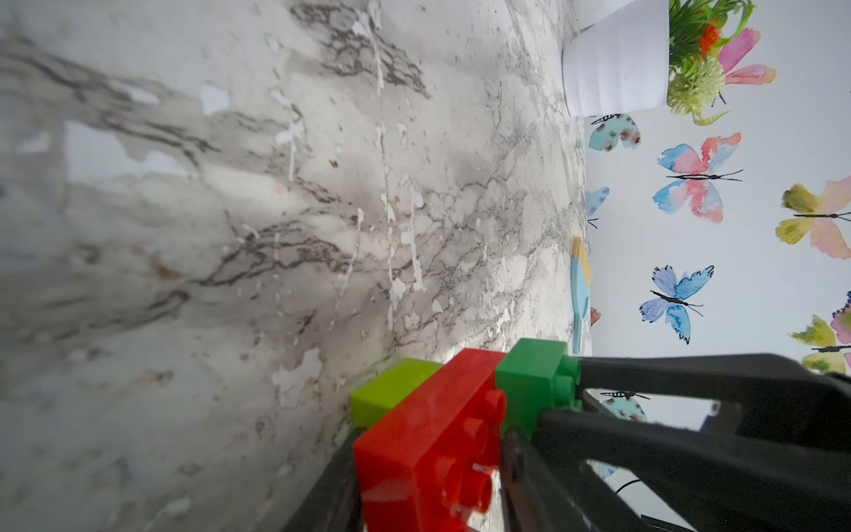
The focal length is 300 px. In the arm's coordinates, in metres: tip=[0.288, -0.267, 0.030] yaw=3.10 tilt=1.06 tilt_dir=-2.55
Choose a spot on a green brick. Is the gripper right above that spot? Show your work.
Green brick: at (391, 386)
Where the gripper would land: (429, 440)
Offset right in the image: about -0.007 m
Offset up in the image: about 0.016 m
Image right, in the arm's axes = (cos(yaw), sin(yaw)) = (cos(3.10), sin(3.10)) = (-0.999, 0.042)
Image up, in the arm's axes = (-sin(yaw), cos(yaw)) = (-0.042, -0.999)
Move = offset right * image right + offset up * image up = -0.007 * (-0.999, 0.042) + 0.016 * (-0.042, -0.999) = (0.006, -0.016) m
Target = tip + move = (0.288, -0.267) + (0.006, -0.016) = (0.294, -0.283) m
Distance to move = sqrt(0.006^2 + (-0.016)^2) = 0.017 m
Lined up (within 0.02 m)? 0.017 < 0.02, so yes
